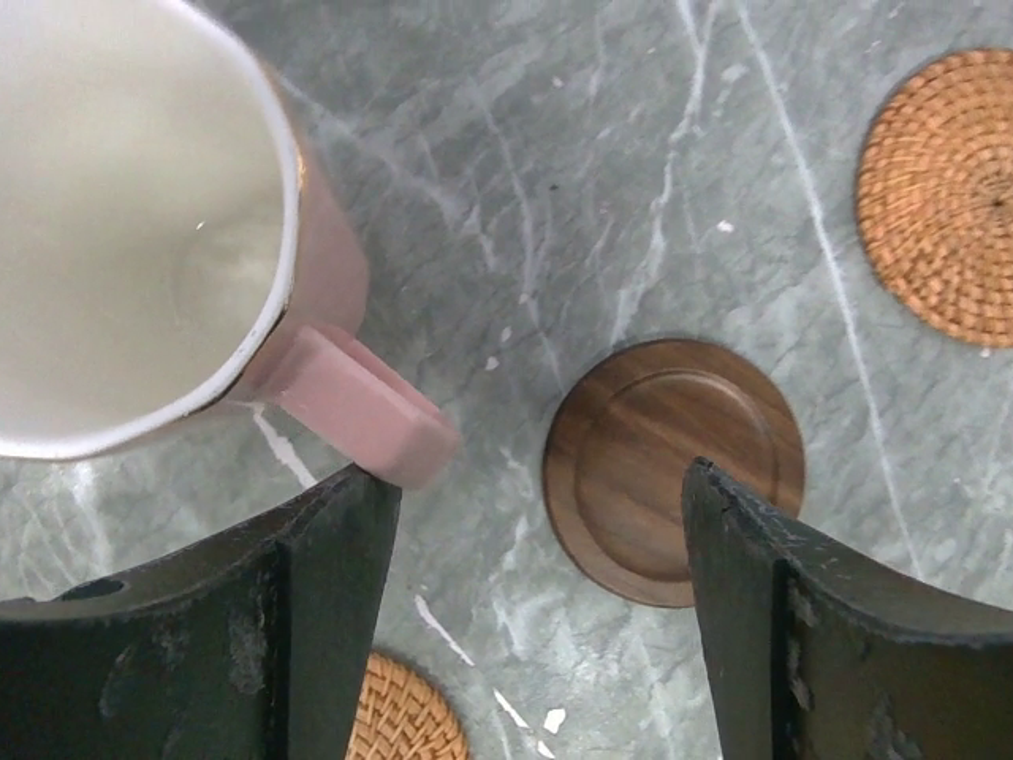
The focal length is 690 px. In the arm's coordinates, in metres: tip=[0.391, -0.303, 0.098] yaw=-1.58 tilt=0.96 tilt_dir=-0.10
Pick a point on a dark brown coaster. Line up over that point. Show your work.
Dark brown coaster: at (665, 444)
Spot straight below the gripper: (517, 452)
Error right in the picture: about 0.049 m
Error up in the picture: about 0.002 m
Picture right, in the arm's axes = (cos(yaw), sin(yaw)) = (cos(-1.58), sin(-1.58)) = (-0.009, -1.000)
Picture up, in the arm's axes = (-sin(yaw), cos(yaw)) = (1.000, -0.009)
Move = error right * picture right + error up * picture up = 0.049 * (-0.009, -1.000) + 0.002 * (1.000, -0.009) = (0.002, -0.049) m
Target = tip + move = (0.391, -0.303) + (0.002, -0.049) = (0.393, -0.352) m
Distance to move = sqrt(0.002^2 + (-0.049)^2) = 0.049 m
Lined up before moving (within 0.02 m)? 0.049 >= 0.02, so no
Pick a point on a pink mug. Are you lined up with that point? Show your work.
Pink mug: at (87, 206)
Spot straight below the gripper: (517, 452)
Error right in the picture: about -0.103 m
Error up in the picture: about 0.056 m
Picture right, in the arm's axes = (cos(yaw), sin(yaw)) = (cos(-1.58), sin(-1.58)) = (-0.009, -1.000)
Picture up, in the arm's axes = (-sin(yaw), cos(yaw)) = (1.000, -0.009)
Move = error right * picture right + error up * picture up = -0.103 * (-0.009, -1.000) + 0.056 * (1.000, -0.009) = (0.057, 0.102) m
Target = tip + move = (0.391, -0.303) + (0.057, 0.102) = (0.448, -0.201) m
Distance to move = sqrt(0.057^2 + 0.102^2) = 0.117 m
Lined up (within 0.02 m)? 0.117 >= 0.02, so no
